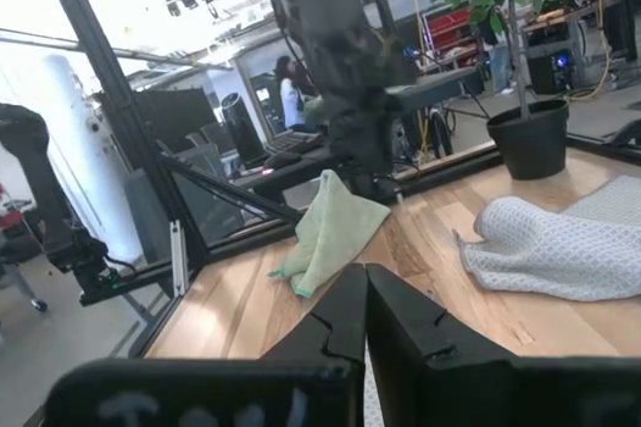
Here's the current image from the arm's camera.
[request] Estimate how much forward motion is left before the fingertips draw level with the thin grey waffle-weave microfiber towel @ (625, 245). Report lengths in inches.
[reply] 8.5 in
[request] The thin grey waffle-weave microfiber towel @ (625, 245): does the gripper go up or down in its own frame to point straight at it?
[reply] down
